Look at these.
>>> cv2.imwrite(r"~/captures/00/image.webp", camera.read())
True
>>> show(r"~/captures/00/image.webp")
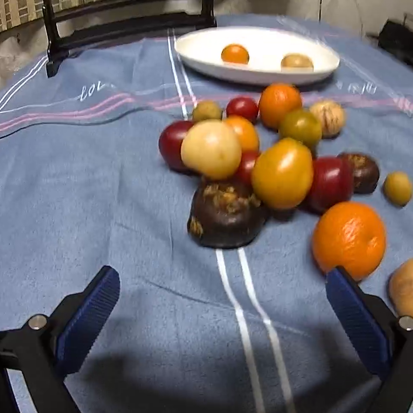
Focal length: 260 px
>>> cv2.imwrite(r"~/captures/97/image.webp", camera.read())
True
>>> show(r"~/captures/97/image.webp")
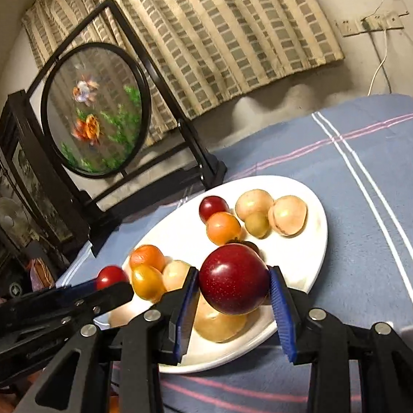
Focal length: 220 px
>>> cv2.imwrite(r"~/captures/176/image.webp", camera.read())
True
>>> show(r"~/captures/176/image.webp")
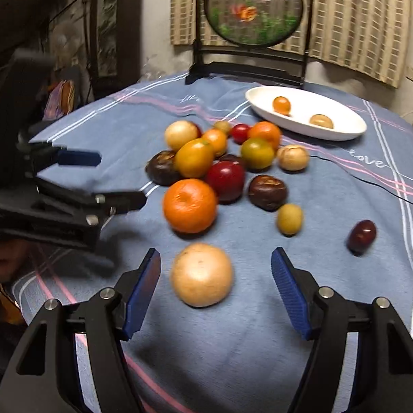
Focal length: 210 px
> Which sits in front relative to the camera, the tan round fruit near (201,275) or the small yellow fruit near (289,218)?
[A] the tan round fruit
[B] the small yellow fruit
[A] the tan round fruit
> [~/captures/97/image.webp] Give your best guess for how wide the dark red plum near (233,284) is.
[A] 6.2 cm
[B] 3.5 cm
[B] 3.5 cm
